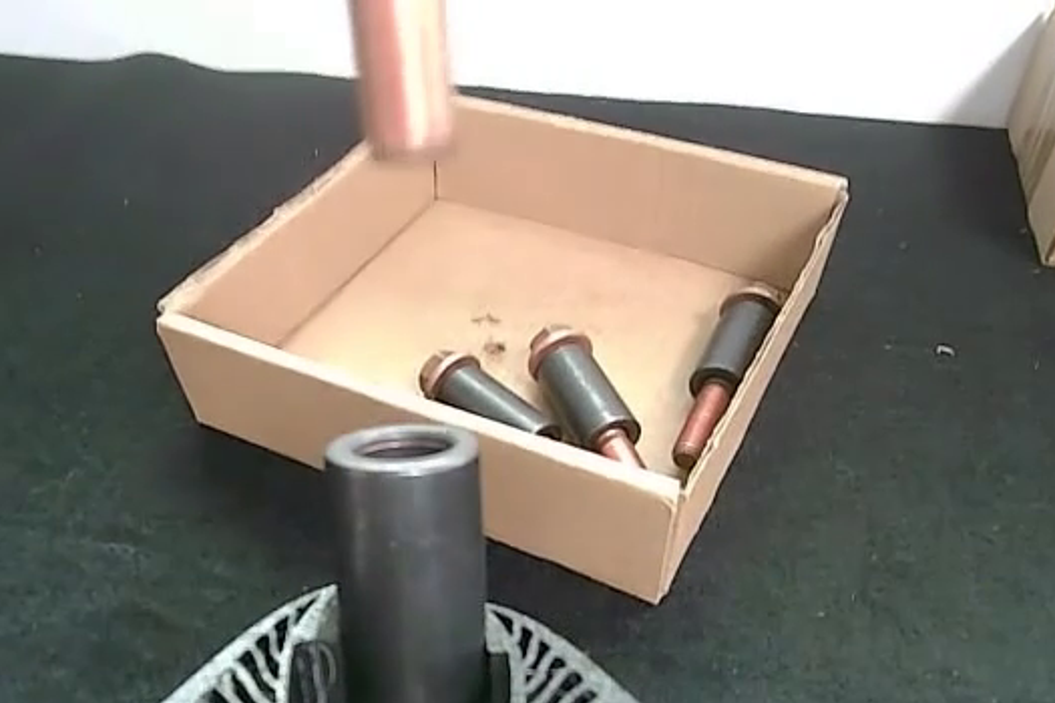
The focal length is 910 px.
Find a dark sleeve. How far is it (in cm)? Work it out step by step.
Pixel: (404, 553)
Edge pixels: (338, 586), (484, 575)
Size in pixels = √((484 − 338)² + (586 − 575)²) = 146 px
Physical size ≈ 1.9 cm
Distance from the camera = focal length × physical size ÷ size in pixels = 910 × 1.9 ÷ 146 = 11.8 cm
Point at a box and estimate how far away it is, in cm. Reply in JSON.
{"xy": [266, 402], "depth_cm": 26.5}
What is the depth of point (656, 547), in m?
0.218
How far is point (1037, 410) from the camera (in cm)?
27.6
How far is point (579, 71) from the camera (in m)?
0.437
